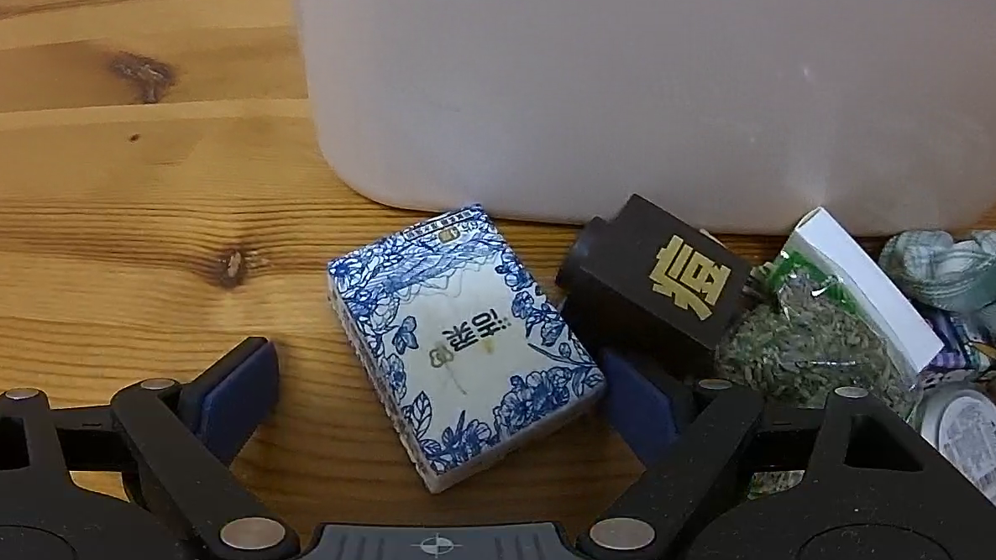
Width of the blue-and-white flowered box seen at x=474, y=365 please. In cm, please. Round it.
Roughly 5 centimeters.
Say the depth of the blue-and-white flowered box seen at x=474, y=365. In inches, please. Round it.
Around 5 inches.
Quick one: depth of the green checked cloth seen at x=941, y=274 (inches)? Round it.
About 5 inches.
